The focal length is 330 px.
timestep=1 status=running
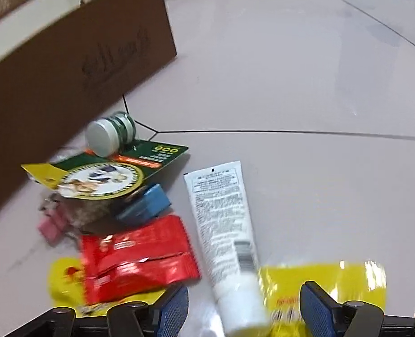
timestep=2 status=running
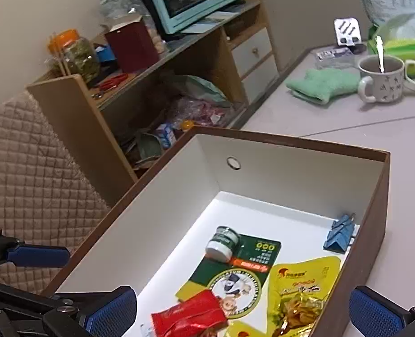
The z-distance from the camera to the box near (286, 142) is 13.8 inches.
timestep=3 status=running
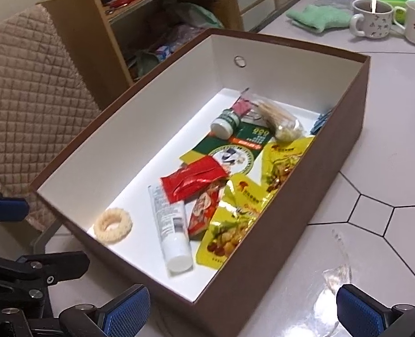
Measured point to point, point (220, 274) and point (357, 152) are 11.3 inches apart.
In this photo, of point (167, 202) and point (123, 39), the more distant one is point (123, 39).
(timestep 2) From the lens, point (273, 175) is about 15.6 inches away.
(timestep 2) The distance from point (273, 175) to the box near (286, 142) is 2.3 inches.
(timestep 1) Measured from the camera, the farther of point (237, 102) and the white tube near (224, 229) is point (237, 102).
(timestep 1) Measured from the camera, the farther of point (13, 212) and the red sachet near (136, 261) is point (13, 212).
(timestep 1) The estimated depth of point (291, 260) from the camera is 8.2 inches.
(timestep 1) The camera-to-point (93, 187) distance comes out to 8.7 inches.
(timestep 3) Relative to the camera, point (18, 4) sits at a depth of 36.0 inches.
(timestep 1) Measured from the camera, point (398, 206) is 8.6 inches away.
